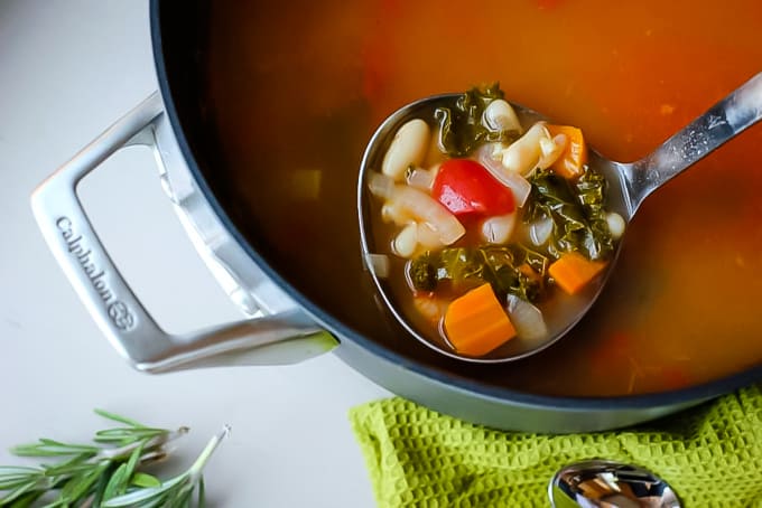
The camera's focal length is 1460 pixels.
Guess how far the pot handle located at (119, 293) is from the lens. [cm] Reply in plain English. Answer: Depth: 40.2 cm.
Depth to the diced carrot located at (477, 322), please. [cm] Reply in plain English. Answer: That's 45.6 cm.
Can you tell how far the chopped onion located at (429, 213) is from the camera (cm)? Reply in plain English. Answer: About 46.8 cm.
distance camera the red tomato piece located at (471, 189)
[cm] Reply in plain English. Answer: I'd say 46.5 cm.
110 cm: is the white bean located at (406, 149) farther than that from the camera? Answer: No
Where along the depth axis is point (597, 72), counting from the camera (cm)? Reply in plain English. Answer: Depth: 51.4 cm.
Between the diced carrot located at (477, 322) and the chopped onion located at (429, 213), how far is it (cm)? Reply in plain English. Answer: ~3.9 cm
